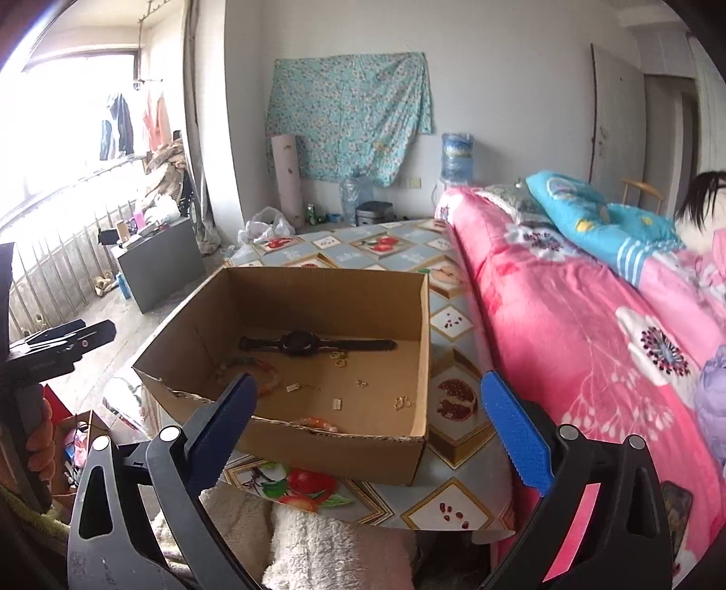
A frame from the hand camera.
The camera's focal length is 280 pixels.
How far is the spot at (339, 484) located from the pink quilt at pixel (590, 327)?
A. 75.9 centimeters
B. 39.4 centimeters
B
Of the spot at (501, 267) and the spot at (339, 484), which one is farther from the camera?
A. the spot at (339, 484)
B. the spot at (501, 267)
B
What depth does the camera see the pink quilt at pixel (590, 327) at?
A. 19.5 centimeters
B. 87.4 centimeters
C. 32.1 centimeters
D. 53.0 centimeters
C
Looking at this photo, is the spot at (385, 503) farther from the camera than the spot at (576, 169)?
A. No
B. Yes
A
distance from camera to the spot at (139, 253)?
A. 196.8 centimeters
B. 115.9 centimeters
B
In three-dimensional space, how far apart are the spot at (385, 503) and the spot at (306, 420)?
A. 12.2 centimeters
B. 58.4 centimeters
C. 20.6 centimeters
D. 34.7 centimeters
A
